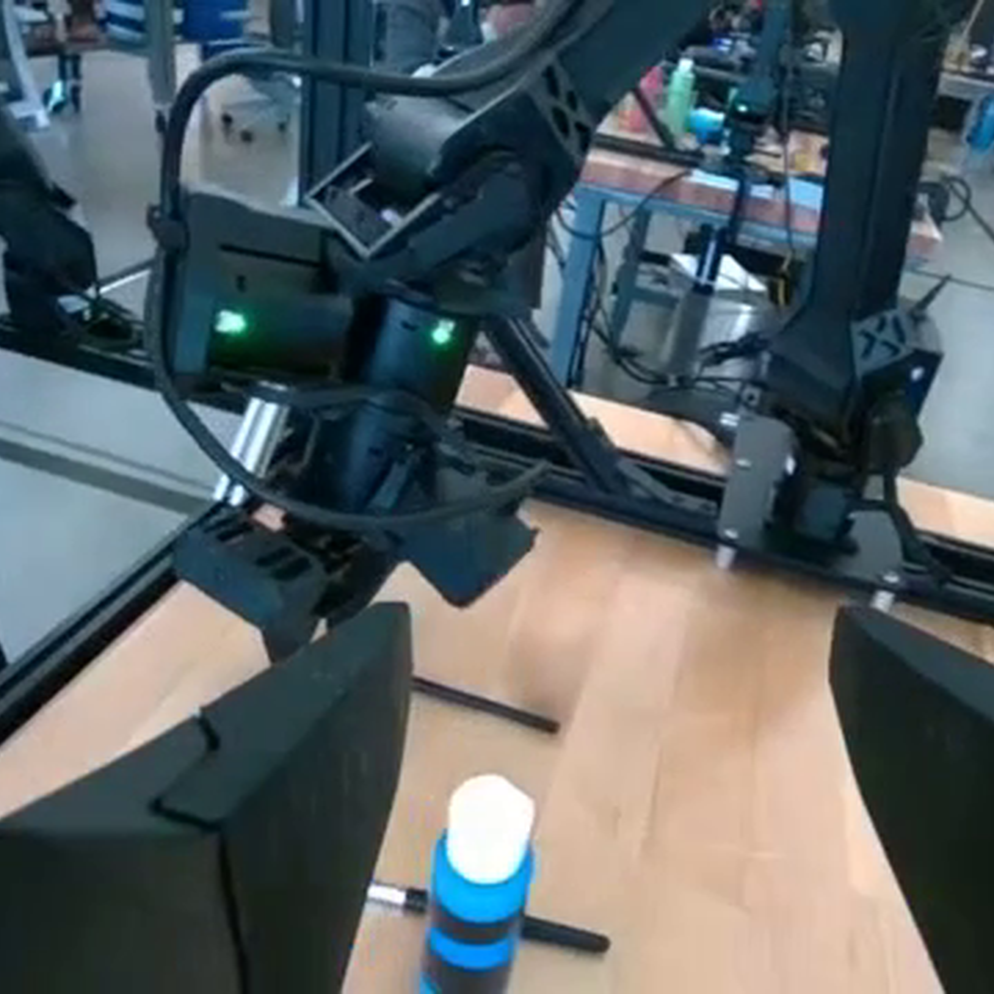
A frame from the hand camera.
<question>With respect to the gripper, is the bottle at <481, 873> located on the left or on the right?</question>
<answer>Left.</answer>
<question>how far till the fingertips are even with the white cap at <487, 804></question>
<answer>0.137 meters.</answer>
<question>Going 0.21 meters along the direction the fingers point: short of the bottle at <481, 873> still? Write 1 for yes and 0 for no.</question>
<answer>0</answer>
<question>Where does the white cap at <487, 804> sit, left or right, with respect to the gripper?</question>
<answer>Left.</answer>
